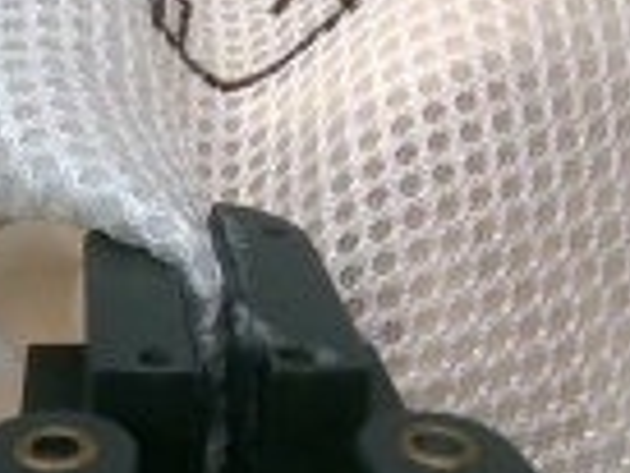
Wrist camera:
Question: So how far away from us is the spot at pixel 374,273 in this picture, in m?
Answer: 0.129 m

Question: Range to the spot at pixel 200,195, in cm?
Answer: 12.4 cm

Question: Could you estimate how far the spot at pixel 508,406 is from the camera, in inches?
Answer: 5.2 in

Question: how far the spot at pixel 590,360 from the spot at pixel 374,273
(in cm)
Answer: 3.2 cm

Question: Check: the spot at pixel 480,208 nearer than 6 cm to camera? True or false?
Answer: False

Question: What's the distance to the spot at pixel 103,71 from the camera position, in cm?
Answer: 12.3 cm

